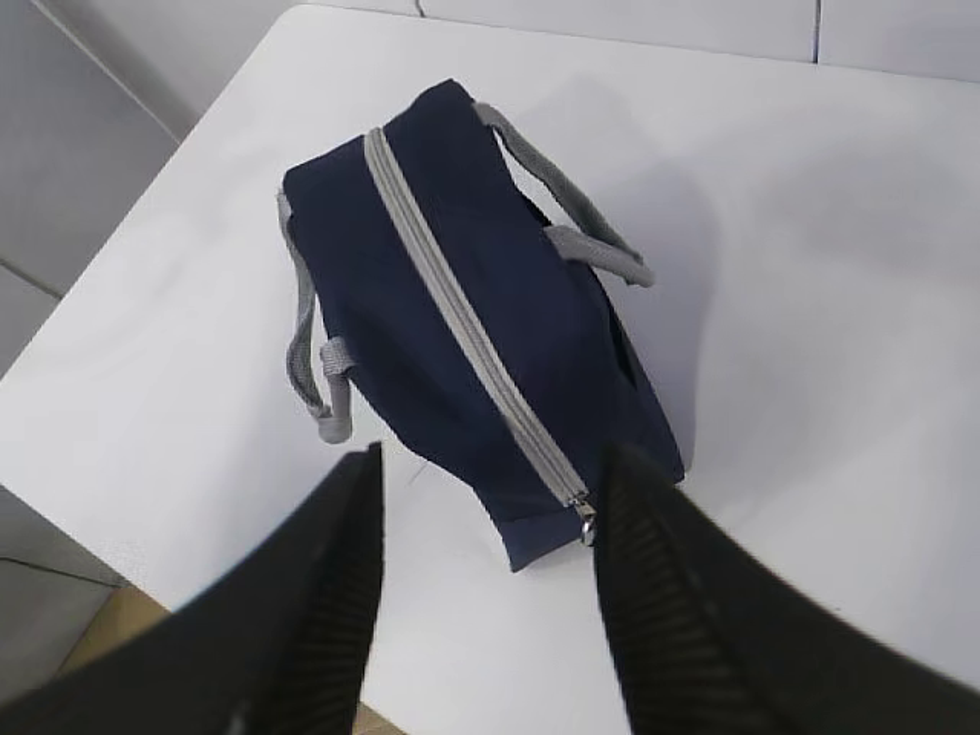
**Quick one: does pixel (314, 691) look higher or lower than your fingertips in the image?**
Lower.

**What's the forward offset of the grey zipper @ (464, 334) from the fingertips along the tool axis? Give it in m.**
0.220

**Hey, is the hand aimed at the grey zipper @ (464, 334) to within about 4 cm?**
No.

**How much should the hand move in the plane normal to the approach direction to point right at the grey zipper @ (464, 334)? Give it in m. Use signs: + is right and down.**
[-0.006, 0.069]

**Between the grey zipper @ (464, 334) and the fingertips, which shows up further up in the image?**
The grey zipper @ (464, 334).

